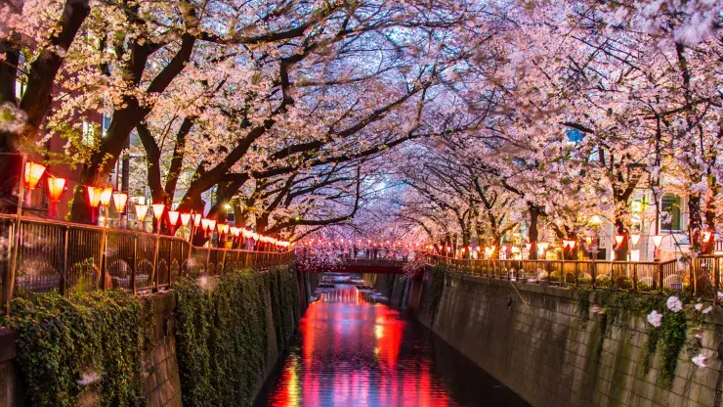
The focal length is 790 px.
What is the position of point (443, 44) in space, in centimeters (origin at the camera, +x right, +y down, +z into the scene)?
(177, -344, 1721)

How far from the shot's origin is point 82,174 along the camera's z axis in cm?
1469

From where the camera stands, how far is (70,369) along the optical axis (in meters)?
7.19

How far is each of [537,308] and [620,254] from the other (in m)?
3.06

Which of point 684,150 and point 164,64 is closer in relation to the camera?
point 684,150

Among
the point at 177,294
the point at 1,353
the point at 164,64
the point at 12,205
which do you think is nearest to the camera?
the point at 1,353

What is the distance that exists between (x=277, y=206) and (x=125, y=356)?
33584 millimetres

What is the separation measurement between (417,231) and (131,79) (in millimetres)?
67022

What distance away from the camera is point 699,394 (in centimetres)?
1262

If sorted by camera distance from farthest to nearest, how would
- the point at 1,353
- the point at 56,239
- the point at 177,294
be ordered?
1. the point at 177,294
2. the point at 56,239
3. the point at 1,353

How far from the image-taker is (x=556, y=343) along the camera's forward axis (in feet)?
72.2

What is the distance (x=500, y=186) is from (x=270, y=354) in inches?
461

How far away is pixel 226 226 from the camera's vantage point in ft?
97.5

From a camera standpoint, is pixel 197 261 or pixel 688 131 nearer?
pixel 688 131

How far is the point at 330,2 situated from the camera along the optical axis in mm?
12893

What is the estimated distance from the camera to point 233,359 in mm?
18640

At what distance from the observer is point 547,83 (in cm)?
1728

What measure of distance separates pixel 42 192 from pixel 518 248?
31.1 m

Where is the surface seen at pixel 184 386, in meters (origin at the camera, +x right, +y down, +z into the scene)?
(-3.10, 3.21, 13.80)

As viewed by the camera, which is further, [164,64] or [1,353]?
[164,64]

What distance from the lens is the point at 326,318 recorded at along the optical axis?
57416 millimetres

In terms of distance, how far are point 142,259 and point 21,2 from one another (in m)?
4.15

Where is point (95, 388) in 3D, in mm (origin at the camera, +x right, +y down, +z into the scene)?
(-2673, 1859, 7918)
